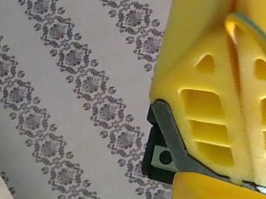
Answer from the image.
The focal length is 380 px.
Pixel 123,57 is at a depth of 27.4 inches.
Measured point to point, pixel 25,104 and pixel 61,91 are 3.0 inches apart.
The extra depth of pixel 61,91 over pixel 169,106 is 23.5 inches.
Pixel 25,104 lies at roughly 28.0 inches from the camera.
Pixel 43,43 sits 27.6 inches from the camera.
The depth of pixel 148,58 is 27.3 inches.
The depth of pixel 163,172 is 6.6 inches.
Measured point to point, pixel 148,58 and pixel 123,57 are 1.9 inches apart.
